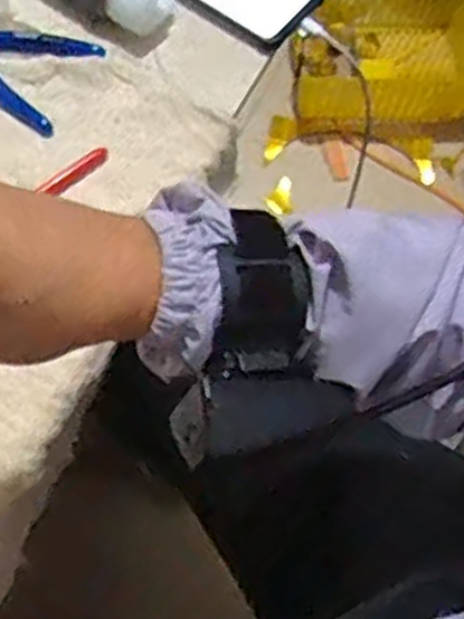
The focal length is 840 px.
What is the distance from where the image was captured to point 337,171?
113.7 cm

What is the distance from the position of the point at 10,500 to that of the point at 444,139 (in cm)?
89.8

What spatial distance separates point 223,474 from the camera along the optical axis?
0.561 metres

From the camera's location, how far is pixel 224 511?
0.571m

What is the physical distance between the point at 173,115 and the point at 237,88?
5.1 centimetres

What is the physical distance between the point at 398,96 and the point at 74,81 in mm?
707

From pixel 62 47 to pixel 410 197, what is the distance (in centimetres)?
66.4

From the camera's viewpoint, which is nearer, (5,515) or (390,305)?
(390,305)

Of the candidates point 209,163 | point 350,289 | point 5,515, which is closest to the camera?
point 350,289

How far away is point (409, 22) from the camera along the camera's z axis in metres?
1.215

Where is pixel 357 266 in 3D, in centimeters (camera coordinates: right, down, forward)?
(5.0, -1.7, 33.2)

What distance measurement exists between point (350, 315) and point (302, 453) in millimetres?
219

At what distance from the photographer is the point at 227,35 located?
1.929ft

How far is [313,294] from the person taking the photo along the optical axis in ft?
1.093

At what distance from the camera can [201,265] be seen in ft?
1.070

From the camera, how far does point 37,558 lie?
90.0 centimetres

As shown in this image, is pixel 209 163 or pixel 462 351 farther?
pixel 209 163

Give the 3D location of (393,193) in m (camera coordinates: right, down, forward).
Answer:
(0.220, -0.159, 1.131)

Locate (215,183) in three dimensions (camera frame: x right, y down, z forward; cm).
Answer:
(-1.1, -8.5, 55.6)

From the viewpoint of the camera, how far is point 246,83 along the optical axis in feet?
1.890

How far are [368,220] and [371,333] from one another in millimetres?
46

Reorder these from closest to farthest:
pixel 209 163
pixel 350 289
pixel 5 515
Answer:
pixel 350 289 < pixel 5 515 < pixel 209 163
